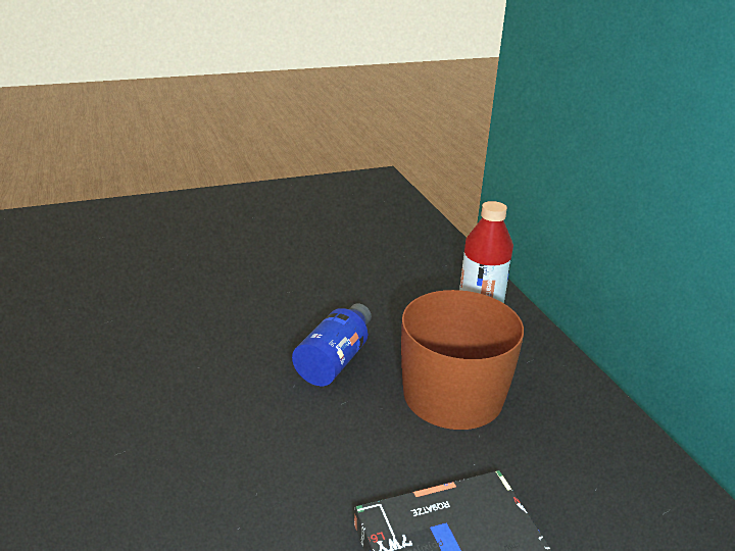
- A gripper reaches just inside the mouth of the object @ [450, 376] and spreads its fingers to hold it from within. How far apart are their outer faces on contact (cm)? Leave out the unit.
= 12.7
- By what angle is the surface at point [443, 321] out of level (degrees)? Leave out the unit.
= 86
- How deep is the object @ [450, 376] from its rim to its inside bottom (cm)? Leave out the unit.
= 9.9
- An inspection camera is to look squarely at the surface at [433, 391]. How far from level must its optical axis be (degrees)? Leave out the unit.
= 5
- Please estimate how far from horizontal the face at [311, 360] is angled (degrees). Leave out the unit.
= 90
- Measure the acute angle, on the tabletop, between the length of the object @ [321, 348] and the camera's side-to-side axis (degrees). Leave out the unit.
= 63
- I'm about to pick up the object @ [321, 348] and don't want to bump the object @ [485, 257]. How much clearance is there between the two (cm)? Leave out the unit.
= 12.4
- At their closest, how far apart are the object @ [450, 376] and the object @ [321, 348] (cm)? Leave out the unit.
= 6.0
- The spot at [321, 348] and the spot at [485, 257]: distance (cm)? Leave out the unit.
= 23.7
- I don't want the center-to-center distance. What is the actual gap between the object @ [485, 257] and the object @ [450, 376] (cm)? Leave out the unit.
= 7.2
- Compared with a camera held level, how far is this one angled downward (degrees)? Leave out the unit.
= 31
